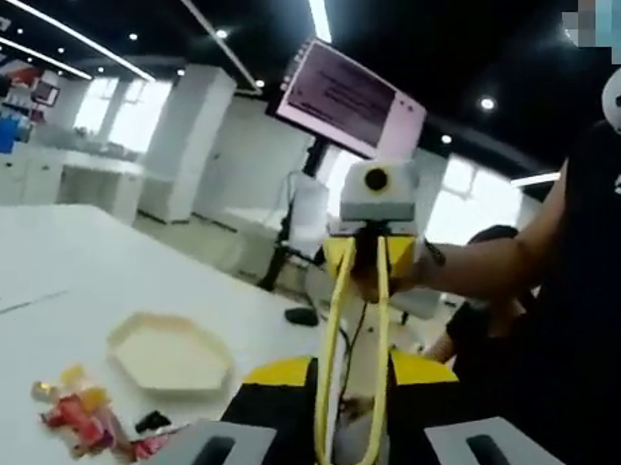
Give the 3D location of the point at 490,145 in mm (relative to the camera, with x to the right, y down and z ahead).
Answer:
(2704, -1360, 3558)

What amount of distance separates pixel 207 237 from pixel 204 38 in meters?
2.986

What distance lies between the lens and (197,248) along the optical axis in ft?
11.341

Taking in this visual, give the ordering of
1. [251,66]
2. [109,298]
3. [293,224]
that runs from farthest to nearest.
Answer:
[251,66]
[293,224]
[109,298]

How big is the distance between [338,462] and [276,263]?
84.4cm

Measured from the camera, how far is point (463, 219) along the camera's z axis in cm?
440.5

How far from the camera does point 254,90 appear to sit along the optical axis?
4.680m

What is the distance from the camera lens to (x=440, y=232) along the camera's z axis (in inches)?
176.28

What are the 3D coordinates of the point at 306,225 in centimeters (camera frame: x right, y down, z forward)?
(-1.5, -2.4, 103.6)

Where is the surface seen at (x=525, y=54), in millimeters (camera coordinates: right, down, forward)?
(1895, -1679, 1651)

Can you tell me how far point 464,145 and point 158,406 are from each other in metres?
5.163

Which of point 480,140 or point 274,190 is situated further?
point 274,190

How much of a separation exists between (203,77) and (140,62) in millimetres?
1808

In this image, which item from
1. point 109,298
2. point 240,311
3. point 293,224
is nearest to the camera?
point 109,298

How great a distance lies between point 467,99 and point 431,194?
198.0 cm

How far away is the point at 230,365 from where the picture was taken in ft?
1.360

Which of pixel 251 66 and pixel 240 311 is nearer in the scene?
pixel 240 311

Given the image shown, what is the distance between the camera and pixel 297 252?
91.1cm

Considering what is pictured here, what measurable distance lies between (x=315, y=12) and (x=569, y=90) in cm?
260.1

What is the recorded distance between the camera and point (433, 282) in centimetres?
34.9

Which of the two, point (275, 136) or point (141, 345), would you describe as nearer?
point (141, 345)

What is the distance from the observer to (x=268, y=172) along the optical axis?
15.763ft

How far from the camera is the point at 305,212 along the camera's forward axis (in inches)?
40.11
